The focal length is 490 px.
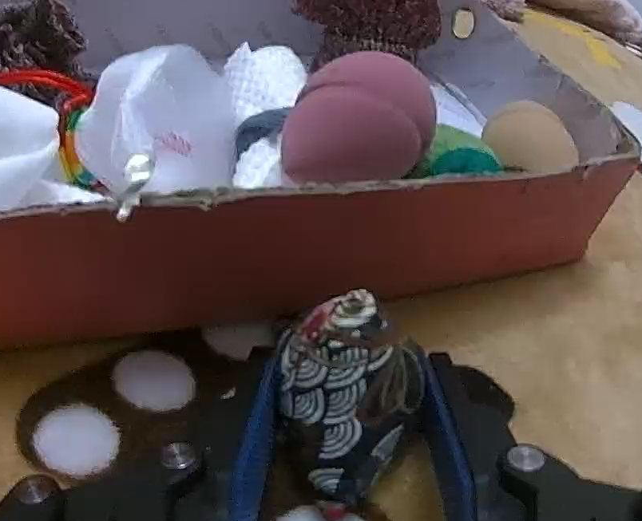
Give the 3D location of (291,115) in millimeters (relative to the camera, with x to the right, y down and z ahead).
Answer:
(-8, -37, 121)

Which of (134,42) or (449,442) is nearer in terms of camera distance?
(449,442)

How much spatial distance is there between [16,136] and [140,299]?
0.163ft

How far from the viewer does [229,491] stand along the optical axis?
0.074 metres

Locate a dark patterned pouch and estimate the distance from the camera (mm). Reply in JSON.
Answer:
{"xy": [347, 396], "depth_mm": 97}

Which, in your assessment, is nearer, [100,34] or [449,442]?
[449,442]

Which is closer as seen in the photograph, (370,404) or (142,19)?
(370,404)

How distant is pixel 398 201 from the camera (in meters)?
0.108

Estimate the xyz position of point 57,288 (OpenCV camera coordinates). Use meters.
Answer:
(-0.060, 0.007, 0.099)

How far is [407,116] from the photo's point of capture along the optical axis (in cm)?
12.0

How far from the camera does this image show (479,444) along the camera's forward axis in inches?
3.24

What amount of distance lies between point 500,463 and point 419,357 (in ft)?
0.120

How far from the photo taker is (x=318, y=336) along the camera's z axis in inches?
4.00

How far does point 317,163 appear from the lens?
0.114m

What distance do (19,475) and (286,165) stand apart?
0.101 meters

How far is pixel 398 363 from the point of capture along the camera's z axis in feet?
0.331

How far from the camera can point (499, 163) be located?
0.156 metres

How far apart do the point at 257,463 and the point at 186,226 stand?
4.8cm

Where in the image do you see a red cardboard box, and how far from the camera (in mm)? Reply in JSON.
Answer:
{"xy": [222, 262], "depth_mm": 108}
